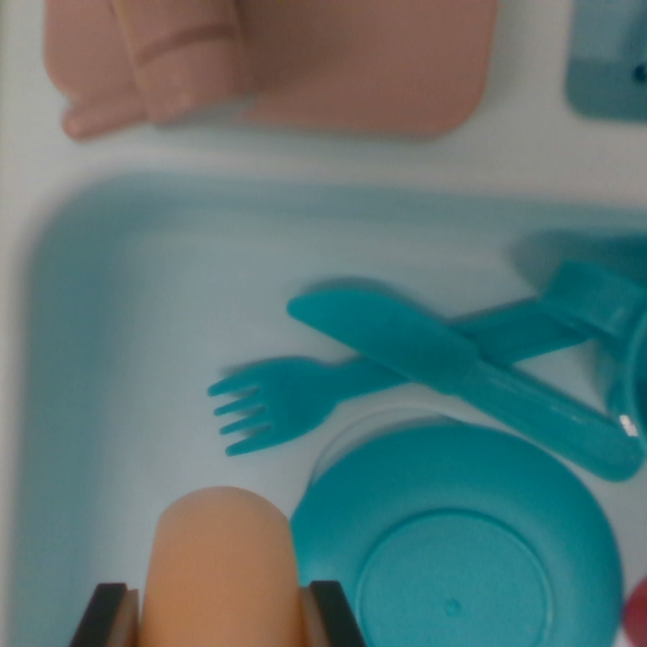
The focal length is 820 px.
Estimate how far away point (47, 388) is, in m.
0.199
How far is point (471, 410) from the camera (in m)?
0.235
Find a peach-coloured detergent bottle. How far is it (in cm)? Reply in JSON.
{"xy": [225, 566], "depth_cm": 15.1}
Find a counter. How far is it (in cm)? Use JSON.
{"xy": [14, 121], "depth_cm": 17.3}
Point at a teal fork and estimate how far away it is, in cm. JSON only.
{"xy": [290, 401], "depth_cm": 23.7}
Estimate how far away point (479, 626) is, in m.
0.230
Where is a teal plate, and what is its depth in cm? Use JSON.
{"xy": [454, 539], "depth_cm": 22.9}
